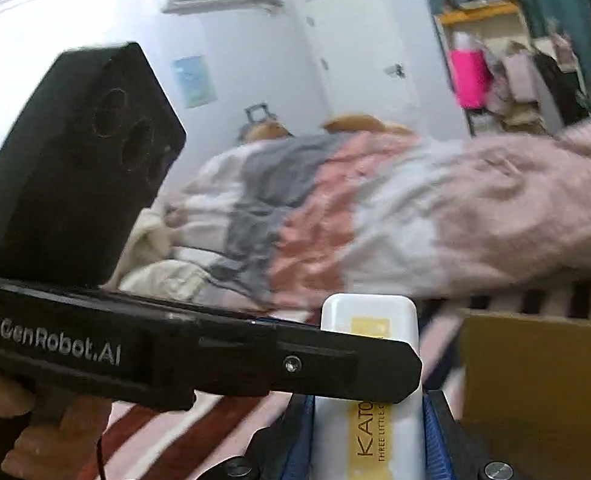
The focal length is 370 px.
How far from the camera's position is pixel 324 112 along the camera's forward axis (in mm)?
3377

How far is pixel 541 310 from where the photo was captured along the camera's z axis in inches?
15.39

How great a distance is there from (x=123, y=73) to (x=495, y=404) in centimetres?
22.6

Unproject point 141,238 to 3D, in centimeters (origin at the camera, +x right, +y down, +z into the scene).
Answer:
(-36.1, -1.4, 82.2)

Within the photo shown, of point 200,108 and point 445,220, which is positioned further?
point 200,108

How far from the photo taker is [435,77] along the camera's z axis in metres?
2.654

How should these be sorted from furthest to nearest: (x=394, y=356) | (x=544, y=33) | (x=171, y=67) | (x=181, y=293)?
(x=171, y=67)
(x=544, y=33)
(x=181, y=293)
(x=394, y=356)

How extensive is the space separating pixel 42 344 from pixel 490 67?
2720mm

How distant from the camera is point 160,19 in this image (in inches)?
91.94

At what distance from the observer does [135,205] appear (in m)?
0.129

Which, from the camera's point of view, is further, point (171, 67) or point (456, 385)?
point (171, 67)

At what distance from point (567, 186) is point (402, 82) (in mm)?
2880

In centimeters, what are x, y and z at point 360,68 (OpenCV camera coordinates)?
(51.3, -155.8, 307.6)

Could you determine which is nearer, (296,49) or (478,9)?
(478,9)

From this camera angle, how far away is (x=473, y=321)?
17.9 centimetres

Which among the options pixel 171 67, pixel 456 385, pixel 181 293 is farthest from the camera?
pixel 171 67

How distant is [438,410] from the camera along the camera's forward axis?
0.291ft

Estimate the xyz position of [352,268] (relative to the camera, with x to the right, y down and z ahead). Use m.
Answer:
(0.085, 0.042, 0.550)

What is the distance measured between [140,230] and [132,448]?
0.498 meters

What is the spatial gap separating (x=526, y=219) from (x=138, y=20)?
284.8cm

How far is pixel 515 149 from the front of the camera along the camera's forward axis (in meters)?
0.561

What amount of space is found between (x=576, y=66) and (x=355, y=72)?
1891 mm

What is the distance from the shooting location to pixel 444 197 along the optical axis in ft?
1.604
